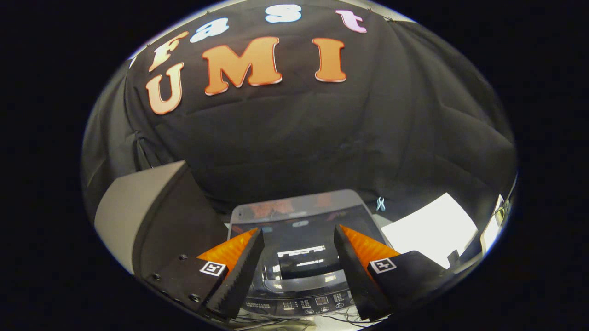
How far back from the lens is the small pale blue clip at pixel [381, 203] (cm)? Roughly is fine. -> 109
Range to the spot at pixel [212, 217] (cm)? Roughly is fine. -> 35
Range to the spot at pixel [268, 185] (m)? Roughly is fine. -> 0.95
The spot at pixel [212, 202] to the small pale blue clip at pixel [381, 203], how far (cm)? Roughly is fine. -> 137
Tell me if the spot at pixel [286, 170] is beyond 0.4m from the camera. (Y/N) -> Y.
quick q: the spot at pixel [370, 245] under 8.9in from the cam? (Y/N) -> Y.
